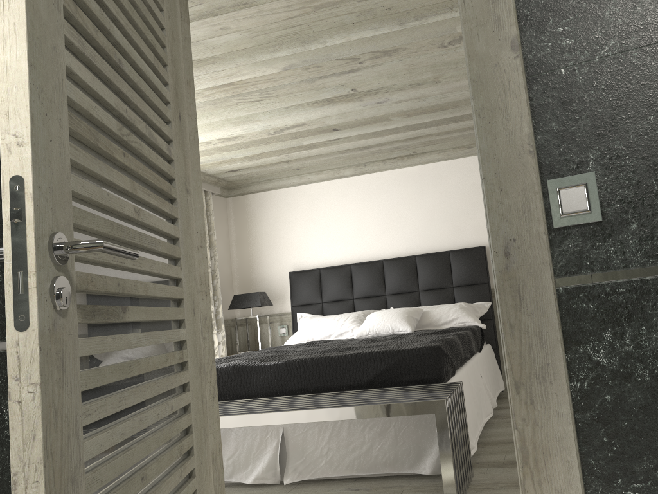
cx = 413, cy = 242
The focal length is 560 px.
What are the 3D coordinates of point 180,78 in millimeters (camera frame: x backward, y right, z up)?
(-2039, -846, 597)

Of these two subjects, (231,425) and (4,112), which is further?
(231,425)

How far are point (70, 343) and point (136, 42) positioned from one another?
95 centimetres

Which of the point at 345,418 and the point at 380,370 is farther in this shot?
the point at 380,370

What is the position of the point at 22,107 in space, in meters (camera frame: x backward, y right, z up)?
(-0.99, -0.69, 0.24)

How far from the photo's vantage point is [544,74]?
1.52 m

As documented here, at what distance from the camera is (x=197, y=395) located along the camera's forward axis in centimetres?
185

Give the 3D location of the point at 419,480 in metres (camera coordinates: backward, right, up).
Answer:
(-3.39, 0.04, -1.44)

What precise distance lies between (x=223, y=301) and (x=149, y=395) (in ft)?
18.7

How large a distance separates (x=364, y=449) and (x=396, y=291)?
3.05 meters

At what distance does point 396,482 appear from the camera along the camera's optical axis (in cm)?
342

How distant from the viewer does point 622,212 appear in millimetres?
1418

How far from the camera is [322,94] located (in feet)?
14.7

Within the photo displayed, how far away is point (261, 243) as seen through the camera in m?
7.08

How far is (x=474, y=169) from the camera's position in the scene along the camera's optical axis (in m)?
6.52

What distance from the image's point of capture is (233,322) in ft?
23.0

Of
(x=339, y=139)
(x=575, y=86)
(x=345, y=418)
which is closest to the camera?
(x=575, y=86)

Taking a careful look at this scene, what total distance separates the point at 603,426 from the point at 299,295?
18.6 feet

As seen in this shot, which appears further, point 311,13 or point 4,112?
point 311,13

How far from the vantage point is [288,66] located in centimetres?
391

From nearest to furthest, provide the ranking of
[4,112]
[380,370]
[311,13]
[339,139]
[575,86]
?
[4,112] < [575,86] < [311,13] < [380,370] < [339,139]

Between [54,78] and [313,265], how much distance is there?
5855 millimetres

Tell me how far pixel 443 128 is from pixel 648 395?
4.61 meters
